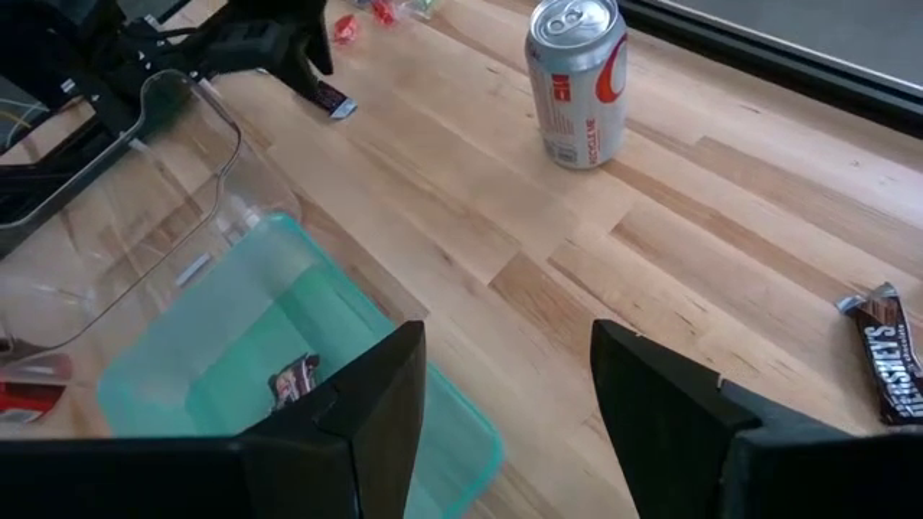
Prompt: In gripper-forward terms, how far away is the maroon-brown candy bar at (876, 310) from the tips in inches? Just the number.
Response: 6

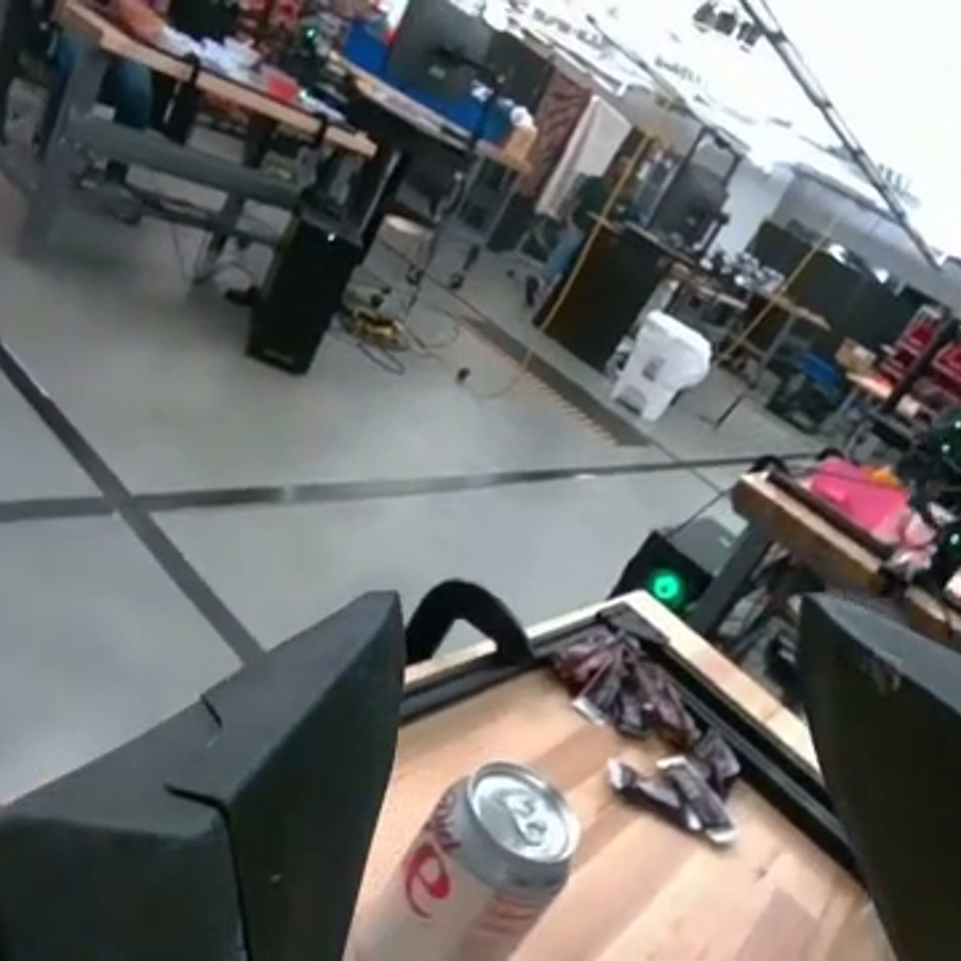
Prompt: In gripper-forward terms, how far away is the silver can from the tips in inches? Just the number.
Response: 7

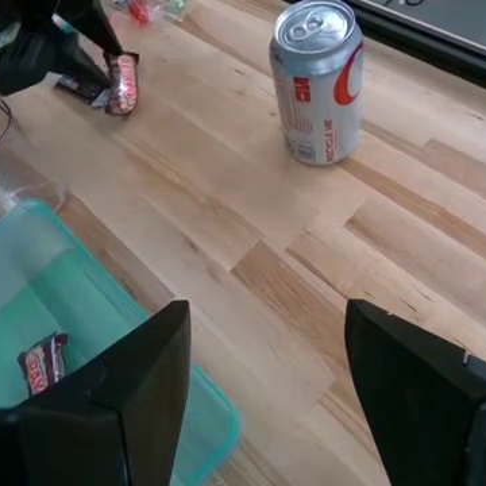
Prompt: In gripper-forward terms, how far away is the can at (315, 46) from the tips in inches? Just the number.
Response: 9

